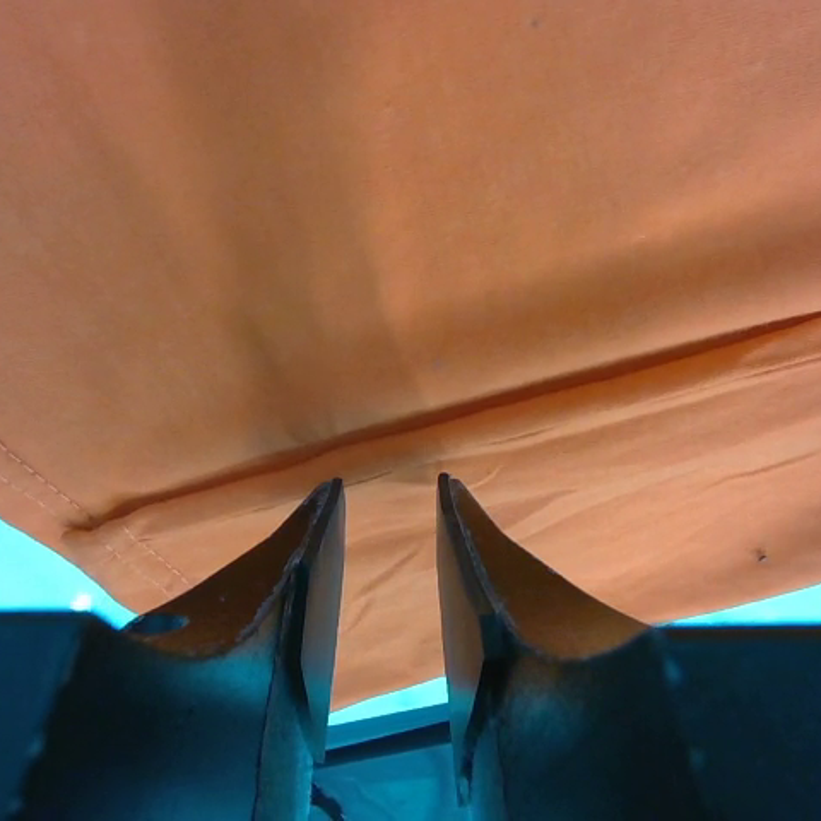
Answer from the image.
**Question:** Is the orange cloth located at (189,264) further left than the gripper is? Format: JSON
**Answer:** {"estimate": true}

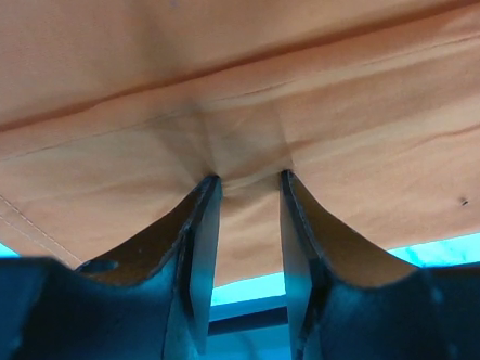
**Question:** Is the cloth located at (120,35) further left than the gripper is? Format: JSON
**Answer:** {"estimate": true}

